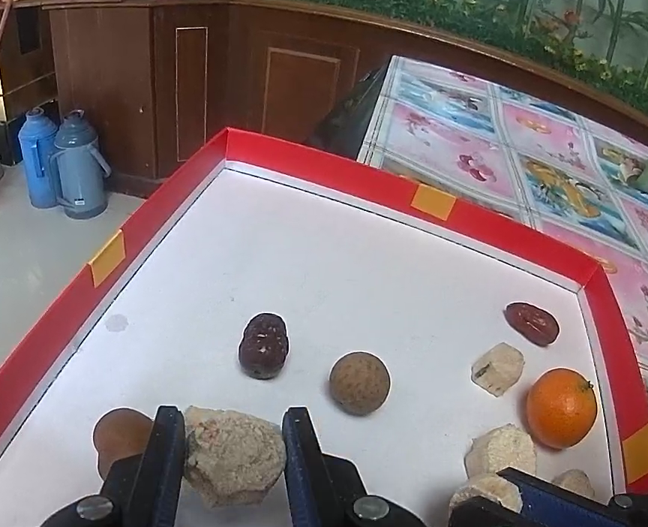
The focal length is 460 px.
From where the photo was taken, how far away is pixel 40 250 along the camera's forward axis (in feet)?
4.256

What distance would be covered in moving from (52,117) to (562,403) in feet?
5.909

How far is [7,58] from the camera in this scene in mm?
1416

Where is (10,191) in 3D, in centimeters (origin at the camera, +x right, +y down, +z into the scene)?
(-121.7, -31.3, 151.3)

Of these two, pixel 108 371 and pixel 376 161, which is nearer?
pixel 108 371

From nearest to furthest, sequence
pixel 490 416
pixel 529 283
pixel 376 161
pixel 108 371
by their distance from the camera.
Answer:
pixel 108 371 → pixel 490 416 → pixel 529 283 → pixel 376 161

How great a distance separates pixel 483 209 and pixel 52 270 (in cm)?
133.9

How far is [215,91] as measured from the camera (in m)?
1.425

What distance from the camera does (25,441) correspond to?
12.6cm

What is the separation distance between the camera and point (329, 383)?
0.165 metres

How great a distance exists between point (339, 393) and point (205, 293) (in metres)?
0.077

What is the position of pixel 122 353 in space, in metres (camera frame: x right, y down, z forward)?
(-0.078, 0.035, 0.165)

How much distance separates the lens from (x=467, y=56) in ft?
3.913

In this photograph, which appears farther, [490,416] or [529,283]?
[529,283]

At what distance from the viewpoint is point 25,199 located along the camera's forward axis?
4.893ft

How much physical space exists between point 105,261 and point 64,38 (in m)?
1.517

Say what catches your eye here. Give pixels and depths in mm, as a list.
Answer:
- brown ball [359, 382]: 160 mm
- beige crumbly chunk [233, 459]: 105 mm

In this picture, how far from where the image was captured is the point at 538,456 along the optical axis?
6.88 inches
